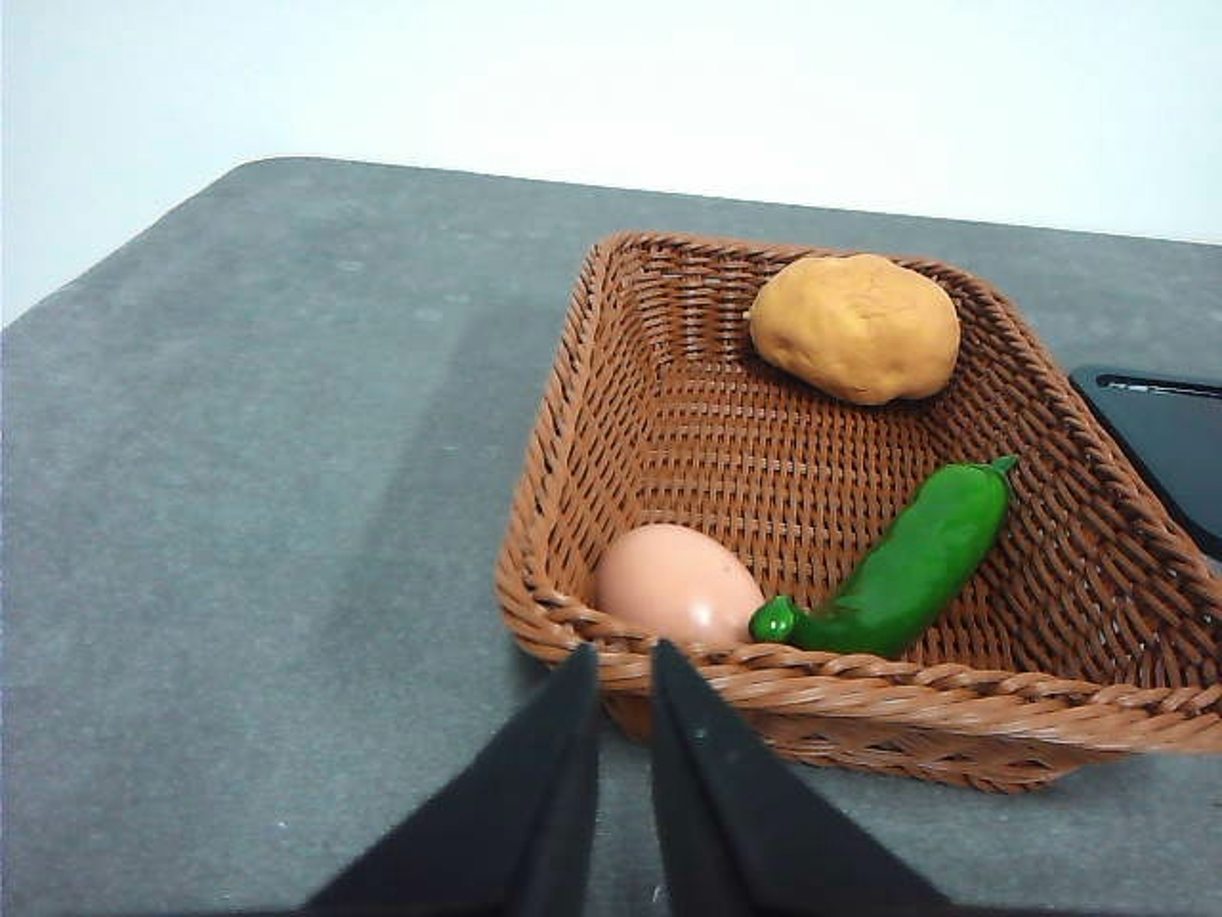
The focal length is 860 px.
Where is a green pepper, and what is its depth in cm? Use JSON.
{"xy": [898, 566], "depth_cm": 27.3}
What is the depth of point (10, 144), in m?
0.663
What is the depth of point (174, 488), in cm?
33.1
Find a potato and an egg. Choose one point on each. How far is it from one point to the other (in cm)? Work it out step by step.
Potato: pixel (854, 325), depth ~ 37.4 cm
Egg: pixel (678, 583), depth ~ 24.2 cm
Difference in the image plane ~ 12.5 cm
Depth difference = 37.4 - 24.2 = 13.2 cm
Distance = sqrt(difference in the image plane**2 + depth difference**2) = sqrt(12.5**2 + 13.2**2) = 18.2 cm
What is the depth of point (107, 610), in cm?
27.7
